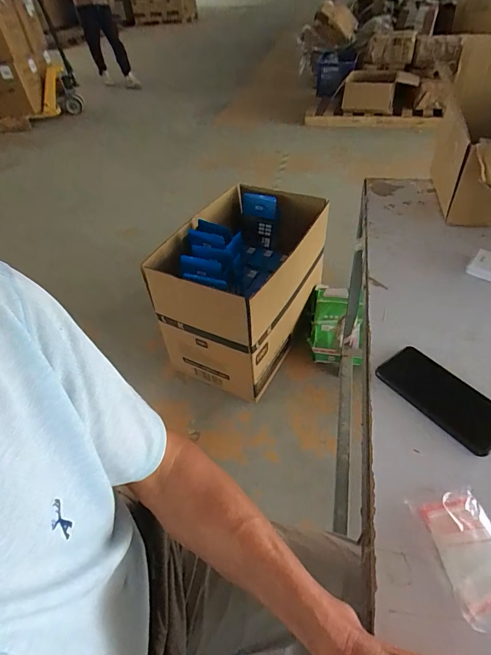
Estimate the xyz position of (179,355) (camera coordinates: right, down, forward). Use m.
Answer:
(-0.252, 0.106, 1.474)

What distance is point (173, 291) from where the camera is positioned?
3.977 feet

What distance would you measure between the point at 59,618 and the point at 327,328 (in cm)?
132.9

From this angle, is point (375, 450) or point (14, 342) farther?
point (375, 450)

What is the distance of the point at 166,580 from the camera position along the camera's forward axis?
1.469ft

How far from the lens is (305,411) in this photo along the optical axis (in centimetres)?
141.9

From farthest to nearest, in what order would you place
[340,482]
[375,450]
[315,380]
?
[315,380], [340,482], [375,450]

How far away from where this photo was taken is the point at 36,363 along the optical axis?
25.1 centimetres

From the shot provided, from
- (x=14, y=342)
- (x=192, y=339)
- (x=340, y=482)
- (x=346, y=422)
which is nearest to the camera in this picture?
(x=14, y=342)

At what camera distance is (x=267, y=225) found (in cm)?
161.0

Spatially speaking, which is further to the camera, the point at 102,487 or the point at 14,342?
the point at 102,487

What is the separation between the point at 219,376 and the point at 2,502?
1213 millimetres

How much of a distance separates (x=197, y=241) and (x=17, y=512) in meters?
1.196

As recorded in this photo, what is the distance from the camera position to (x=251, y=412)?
1444 millimetres

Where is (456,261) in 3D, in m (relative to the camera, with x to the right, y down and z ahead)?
(0.388, -0.122, 0.707)

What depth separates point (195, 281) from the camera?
114.4cm

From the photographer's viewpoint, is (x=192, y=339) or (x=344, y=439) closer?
(x=344, y=439)

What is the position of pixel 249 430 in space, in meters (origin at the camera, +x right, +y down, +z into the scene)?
(0.015, 0.373, 1.388)

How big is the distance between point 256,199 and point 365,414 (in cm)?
124.8

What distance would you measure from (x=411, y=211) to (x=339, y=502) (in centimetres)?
77.8

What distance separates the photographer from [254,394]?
1.389 m

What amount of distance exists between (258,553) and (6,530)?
20.9 cm

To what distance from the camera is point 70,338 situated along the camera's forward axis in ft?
0.955
